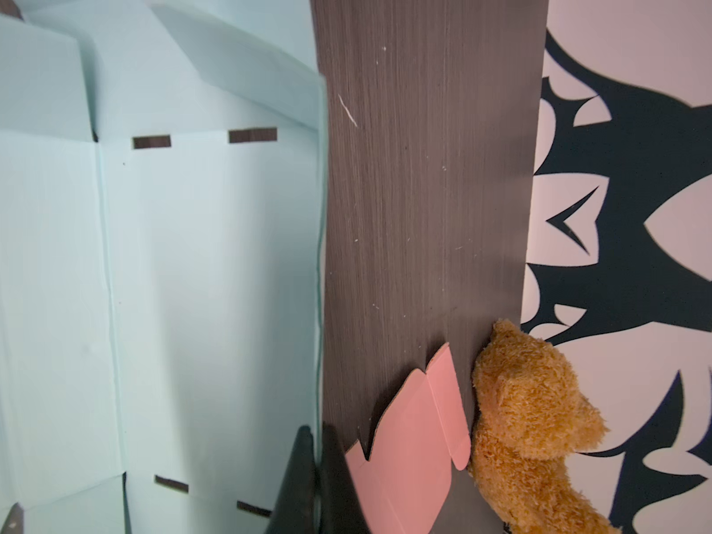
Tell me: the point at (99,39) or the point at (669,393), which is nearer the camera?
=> point at (99,39)
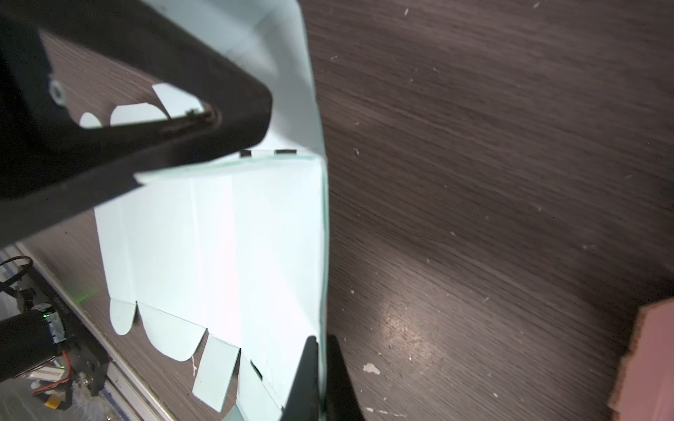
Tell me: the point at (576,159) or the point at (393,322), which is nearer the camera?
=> point at (576,159)
